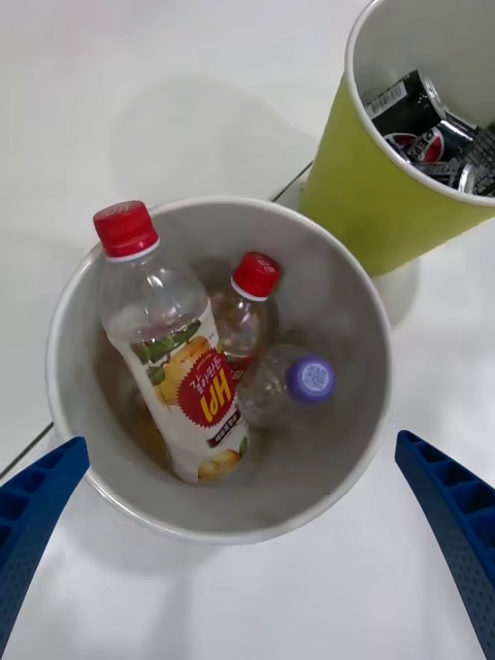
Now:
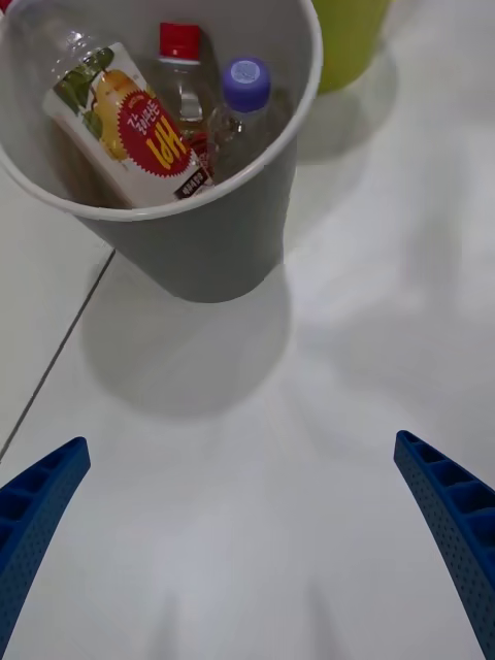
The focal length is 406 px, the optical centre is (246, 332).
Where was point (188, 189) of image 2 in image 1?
[220, 435]
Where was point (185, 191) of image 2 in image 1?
[217, 438]
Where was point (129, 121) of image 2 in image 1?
[192, 383]
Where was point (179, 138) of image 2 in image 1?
[228, 384]
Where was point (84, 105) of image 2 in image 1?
[153, 361]
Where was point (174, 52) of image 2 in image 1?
[247, 286]
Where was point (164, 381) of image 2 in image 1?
[119, 525]
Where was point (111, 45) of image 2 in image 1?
[202, 315]
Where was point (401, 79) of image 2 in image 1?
[418, 290]
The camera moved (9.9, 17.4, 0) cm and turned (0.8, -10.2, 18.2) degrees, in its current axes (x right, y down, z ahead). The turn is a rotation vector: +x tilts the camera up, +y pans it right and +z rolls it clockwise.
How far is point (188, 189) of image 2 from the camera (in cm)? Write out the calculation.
Same point in image 1: (220, 435)
Lens distortion: small
With the camera's turn undone = (220, 435) rotated by (-0.8, 10.2, -18.2) degrees = (326, 434)
Parallax in y = 434 − 189 = 245 px
Pixels from centre = 434 − 332 = 102 px
Depth = (focal length × move down − pixels from centre × move ahead) / parallax = (406 × 17.4 − 102 × 0) / 245 = (7064.4 − 0) / 245 = 7064.4 / 245 = 28.8 cm
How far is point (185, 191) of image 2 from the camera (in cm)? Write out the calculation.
Same point in image 1: (217, 438)
Lens distortion: small
With the camera's turn undone = (217, 438) rotated by (-0.8, 10.2, -18.2) degrees = (324, 437)
Parallax in y = 437 − 191 = 246 px
Pixels from centre = 437 − 332 = 105 px
Depth = (focal length × move down − pixels from centre × move ahead) / parallax = (406 × 17.4 − 105 × 0) / 246 = (7064.4 − 0) / 246 = 7064.4 / 246 = 28.7 cm
